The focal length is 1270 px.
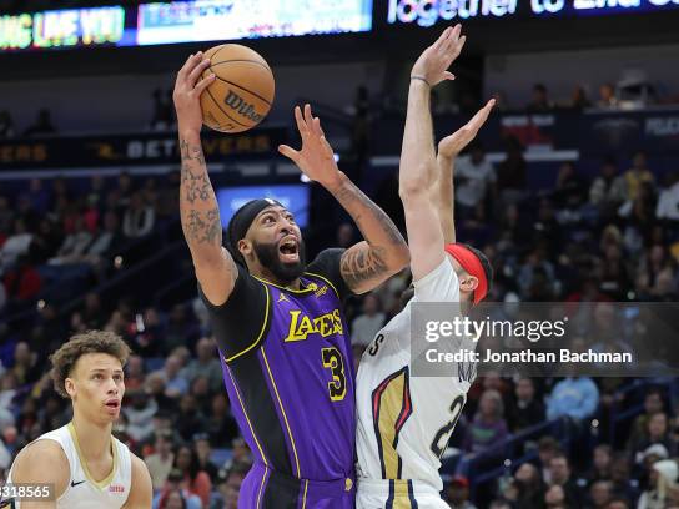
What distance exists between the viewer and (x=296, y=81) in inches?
822

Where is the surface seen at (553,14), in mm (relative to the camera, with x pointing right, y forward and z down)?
(2374, 14097, -2664)

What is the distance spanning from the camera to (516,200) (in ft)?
52.0

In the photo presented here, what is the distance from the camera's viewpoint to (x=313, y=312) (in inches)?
206

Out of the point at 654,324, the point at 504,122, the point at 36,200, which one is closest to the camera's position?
the point at 654,324

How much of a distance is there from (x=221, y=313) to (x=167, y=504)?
21.8ft

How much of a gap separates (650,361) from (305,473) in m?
7.11

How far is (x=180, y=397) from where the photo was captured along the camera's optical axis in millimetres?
13589

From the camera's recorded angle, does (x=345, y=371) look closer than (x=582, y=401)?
Yes

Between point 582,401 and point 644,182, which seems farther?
point 644,182

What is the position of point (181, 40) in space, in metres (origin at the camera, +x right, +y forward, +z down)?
(-1.95, 15.75, -2.65)

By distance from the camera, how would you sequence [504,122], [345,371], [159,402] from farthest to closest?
1. [504,122]
2. [159,402]
3. [345,371]

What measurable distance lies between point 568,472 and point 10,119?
14707 millimetres

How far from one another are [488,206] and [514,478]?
5.57 meters

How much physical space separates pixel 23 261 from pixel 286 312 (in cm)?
1419

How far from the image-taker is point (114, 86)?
22.4 meters

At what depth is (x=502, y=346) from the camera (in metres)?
10.8

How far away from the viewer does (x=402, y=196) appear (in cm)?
483

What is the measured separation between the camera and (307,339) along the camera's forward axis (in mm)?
5129

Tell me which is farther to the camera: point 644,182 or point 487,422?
point 644,182

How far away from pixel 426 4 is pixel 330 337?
32.3 ft

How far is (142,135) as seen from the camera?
19850 millimetres

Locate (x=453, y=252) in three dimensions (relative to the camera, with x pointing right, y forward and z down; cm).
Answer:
(48, 533, -1)
